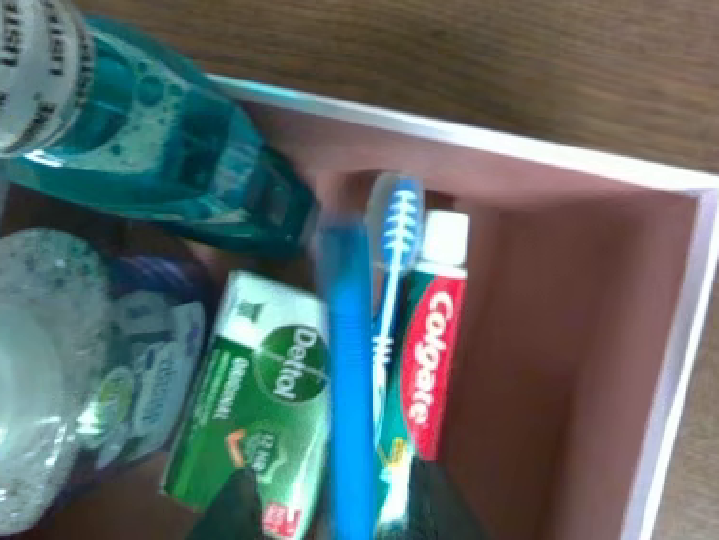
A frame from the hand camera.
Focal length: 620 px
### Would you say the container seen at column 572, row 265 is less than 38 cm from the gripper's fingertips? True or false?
True.

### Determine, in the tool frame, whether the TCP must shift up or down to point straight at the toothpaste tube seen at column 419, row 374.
The gripper should go down.

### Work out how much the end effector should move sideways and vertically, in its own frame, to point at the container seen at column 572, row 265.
It's 9.7 cm to the right and 2.2 cm down.

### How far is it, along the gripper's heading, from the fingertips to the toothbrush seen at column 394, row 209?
13.9 cm in the pointing direction.

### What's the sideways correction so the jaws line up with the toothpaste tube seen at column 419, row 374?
It comes to 3.8 cm to the right.

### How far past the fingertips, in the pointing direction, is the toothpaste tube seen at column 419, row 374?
Roughly 11.2 cm ahead of the tips.

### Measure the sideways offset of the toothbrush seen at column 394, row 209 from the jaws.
Best guess: 2.9 cm to the right.

